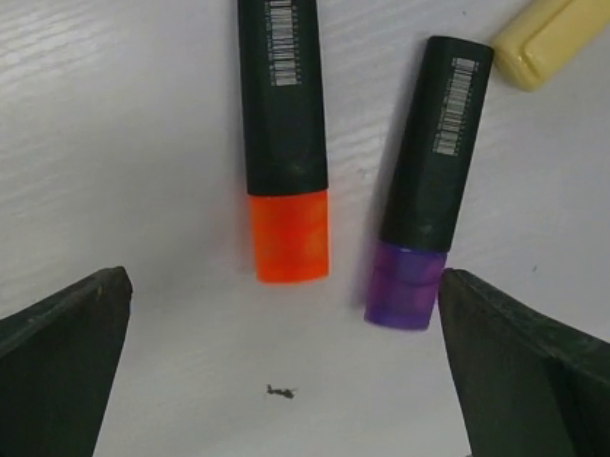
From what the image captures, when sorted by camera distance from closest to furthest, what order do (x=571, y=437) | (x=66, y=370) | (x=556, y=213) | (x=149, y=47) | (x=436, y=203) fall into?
1. (x=571, y=437)
2. (x=66, y=370)
3. (x=149, y=47)
4. (x=436, y=203)
5. (x=556, y=213)

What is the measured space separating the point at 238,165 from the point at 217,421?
0.339 ft

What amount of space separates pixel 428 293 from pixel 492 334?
100 millimetres

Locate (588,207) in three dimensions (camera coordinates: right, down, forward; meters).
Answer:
(0.116, -0.009, 0.230)

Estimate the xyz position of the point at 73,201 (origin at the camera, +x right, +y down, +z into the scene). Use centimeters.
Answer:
(-7.7, -0.9, 18.8)

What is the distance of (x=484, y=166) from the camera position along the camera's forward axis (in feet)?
0.70

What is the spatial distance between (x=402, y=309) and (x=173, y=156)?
0.322 ft

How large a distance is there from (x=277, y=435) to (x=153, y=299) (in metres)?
0.08

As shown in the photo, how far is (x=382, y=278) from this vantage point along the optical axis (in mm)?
208

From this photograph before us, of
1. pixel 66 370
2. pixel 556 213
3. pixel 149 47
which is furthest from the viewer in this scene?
pixel 556 213

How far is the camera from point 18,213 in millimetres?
186

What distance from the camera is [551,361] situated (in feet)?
0.28

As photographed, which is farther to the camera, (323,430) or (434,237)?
(323,430)

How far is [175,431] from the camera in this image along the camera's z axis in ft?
0.73

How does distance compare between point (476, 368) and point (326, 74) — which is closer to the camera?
point (476, 368)

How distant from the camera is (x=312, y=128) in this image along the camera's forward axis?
18.4 cm

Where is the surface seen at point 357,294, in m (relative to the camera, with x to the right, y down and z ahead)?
(0.020, 0.026, 0.221)

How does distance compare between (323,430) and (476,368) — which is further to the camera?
(323,430)

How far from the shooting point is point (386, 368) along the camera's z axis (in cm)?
23.5

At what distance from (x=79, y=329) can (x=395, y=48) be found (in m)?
0.14

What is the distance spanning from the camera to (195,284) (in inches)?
8.13

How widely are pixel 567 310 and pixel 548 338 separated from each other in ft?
0.55

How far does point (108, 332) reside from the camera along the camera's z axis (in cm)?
13.9
